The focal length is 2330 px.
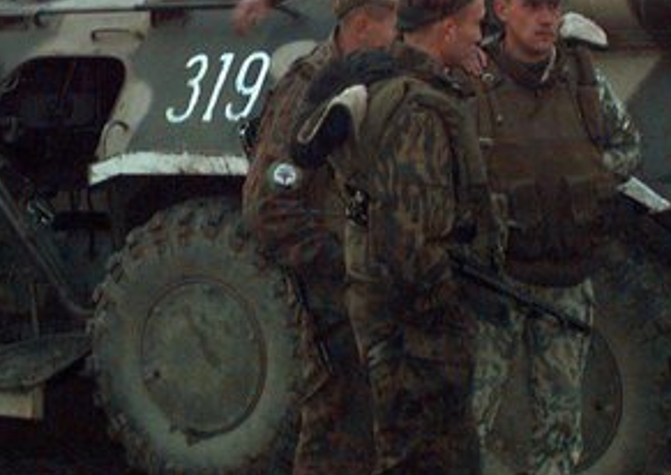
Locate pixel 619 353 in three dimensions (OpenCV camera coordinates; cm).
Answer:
(83, 34, 688)

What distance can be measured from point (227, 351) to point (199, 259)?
0.32 meters

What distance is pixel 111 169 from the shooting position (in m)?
7.76

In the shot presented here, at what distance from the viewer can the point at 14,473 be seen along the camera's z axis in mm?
8662

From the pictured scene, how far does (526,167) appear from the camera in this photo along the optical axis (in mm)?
6303

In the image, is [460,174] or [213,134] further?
[213,134]

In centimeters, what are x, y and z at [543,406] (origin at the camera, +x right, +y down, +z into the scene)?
(57, 47, 643)

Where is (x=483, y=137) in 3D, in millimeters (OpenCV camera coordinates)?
(400, -272, 6318)

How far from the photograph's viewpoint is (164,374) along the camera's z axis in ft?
25.5

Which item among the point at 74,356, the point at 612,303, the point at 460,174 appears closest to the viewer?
the point at 460,174

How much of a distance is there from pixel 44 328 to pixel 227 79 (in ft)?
4.52

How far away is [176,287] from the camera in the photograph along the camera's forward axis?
7707mm

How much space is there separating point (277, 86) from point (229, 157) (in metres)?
1.35

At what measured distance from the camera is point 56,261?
8391 millimetres

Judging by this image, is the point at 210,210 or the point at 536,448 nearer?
the point at 536,448

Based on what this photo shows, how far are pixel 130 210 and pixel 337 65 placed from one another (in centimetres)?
258

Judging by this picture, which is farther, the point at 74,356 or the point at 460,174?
the point at 74,356

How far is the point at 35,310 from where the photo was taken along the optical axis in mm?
8494

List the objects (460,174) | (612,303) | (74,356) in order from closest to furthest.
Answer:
(460,174) < (612,303) < (74,356)

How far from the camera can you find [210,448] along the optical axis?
7.74 meters

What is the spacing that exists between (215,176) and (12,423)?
223 centimetres

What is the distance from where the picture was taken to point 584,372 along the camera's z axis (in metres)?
6.95

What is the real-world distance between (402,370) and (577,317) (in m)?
0.92
